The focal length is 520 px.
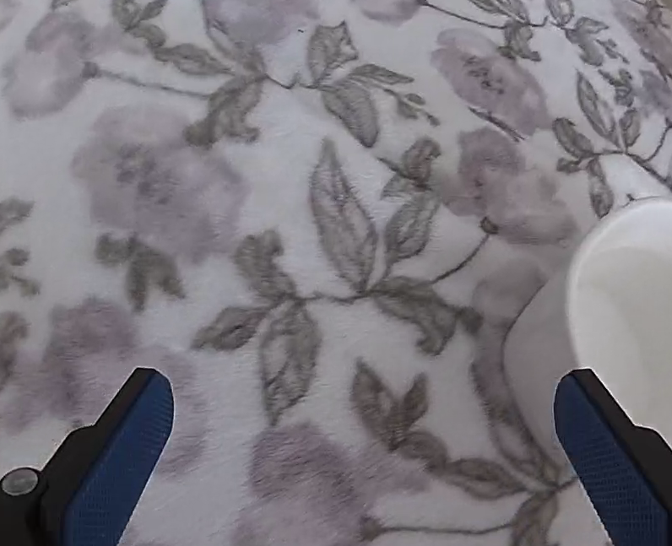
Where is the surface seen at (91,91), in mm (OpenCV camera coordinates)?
(-108, -77, 199)

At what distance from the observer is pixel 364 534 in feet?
0.557

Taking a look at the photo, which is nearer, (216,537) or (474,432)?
(216,537)

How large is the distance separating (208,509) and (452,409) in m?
0.098

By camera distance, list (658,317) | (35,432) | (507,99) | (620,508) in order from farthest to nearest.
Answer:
1. (507,99)
2. (658,317)
3. (35,432)
4. (620,508)

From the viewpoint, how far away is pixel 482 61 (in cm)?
26.1

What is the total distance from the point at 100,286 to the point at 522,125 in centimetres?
21.5

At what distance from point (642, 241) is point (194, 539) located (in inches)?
8.25

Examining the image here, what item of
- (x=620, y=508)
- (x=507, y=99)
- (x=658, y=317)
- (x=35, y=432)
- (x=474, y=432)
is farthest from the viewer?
(x=507, y=99)

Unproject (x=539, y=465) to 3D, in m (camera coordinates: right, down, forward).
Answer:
(0.083, 0.081, 0.193)

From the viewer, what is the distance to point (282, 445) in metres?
0.174

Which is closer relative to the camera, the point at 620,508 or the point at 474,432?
the point at 620,508

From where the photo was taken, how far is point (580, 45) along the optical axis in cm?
29.4

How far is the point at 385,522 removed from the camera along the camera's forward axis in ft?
0.566

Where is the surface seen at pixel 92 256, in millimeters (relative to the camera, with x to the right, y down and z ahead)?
(-91, -5, 178)

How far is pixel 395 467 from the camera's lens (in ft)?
0.592

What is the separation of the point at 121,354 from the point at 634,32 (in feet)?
1.333

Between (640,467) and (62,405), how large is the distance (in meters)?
0.170

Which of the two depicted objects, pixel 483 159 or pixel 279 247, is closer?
pixel 279 247

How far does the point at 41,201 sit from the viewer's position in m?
0.179

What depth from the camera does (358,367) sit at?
0.190m

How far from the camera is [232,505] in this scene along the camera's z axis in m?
0.163

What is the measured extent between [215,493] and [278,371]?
49 mm
